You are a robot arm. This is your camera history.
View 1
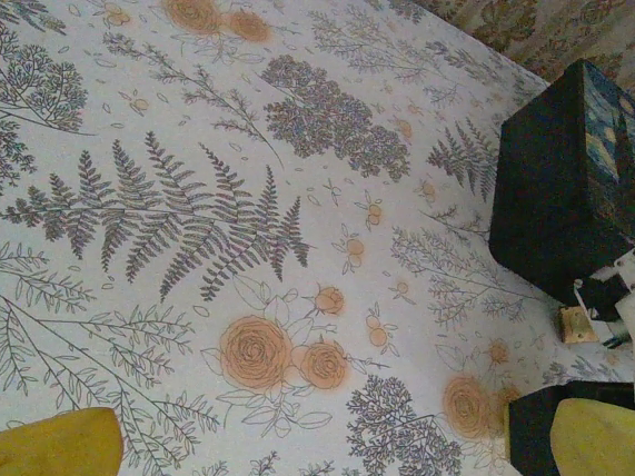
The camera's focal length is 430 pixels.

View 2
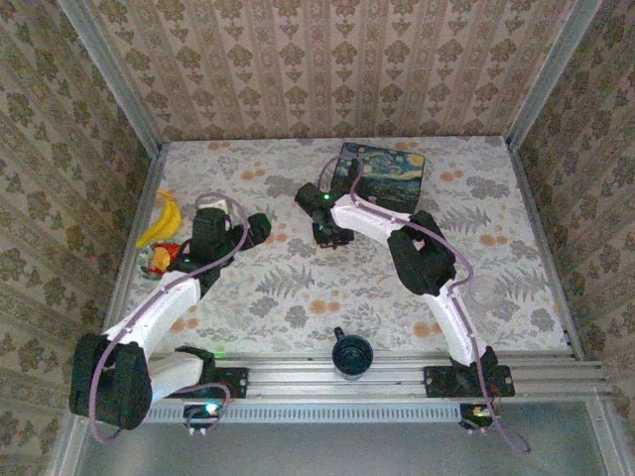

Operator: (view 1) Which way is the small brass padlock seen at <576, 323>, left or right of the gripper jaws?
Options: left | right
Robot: right
